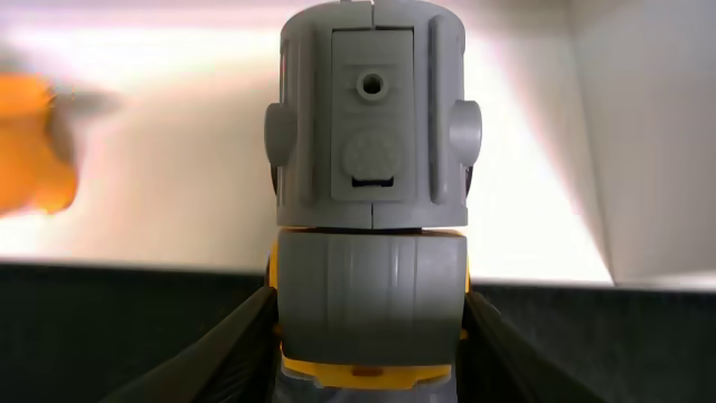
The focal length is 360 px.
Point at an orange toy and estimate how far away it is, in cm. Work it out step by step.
Pixel: (38, 178)
Edge pixels: (38, 78), (38, 208)
Span in pixels = 208 - 78 = 130 px
Physical span ≈ 6.2 cm
Depth = focal length · physical span / span in pixels = 360 · 6.2 / 130 = 17.2 cm
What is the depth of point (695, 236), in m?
0.124
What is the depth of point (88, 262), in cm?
17.1
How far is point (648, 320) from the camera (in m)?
0.157
